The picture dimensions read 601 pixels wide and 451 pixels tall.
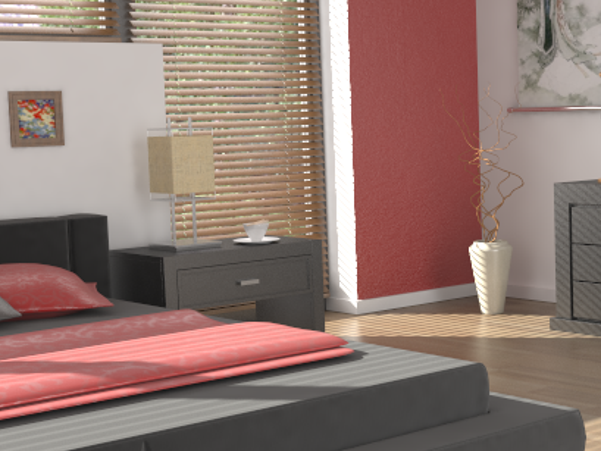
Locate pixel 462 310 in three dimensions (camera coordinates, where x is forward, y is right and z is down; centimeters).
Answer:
(590, 74, 39)

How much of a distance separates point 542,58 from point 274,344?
316cm

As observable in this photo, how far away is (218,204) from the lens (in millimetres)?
5704

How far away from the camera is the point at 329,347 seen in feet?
10.7

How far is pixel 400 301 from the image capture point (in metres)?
6.07

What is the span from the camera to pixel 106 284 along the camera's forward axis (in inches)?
192

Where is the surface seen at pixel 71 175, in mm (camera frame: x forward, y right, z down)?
(4978, -838, -185)

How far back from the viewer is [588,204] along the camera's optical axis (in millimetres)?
5110

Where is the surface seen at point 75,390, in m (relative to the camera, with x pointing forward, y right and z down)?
(2.85, -0.47, 0.35)

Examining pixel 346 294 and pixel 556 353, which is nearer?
pixel 556 353

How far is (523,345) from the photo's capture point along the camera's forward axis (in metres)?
4.96

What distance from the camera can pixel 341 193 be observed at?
5.97m

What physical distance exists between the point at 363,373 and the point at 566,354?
1902 millimetres

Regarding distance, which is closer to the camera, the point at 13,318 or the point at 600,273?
the point at 13,318

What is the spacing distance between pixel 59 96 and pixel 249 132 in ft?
3.49

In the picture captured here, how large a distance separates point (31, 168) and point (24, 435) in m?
2.40

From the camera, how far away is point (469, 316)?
18.8 feet

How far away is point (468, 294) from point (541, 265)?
1.41ft

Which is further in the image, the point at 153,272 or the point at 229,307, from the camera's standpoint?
the point at 229,307

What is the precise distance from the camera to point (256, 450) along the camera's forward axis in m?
2.71

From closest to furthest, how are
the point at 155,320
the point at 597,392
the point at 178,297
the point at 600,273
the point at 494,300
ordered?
the point at 155,320 → the point at 597,392 → the point at 178,297 → the point at 600,273 → the point at 494,300

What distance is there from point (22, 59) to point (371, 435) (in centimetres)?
250

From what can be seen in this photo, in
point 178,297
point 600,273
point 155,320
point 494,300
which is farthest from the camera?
point 494,300
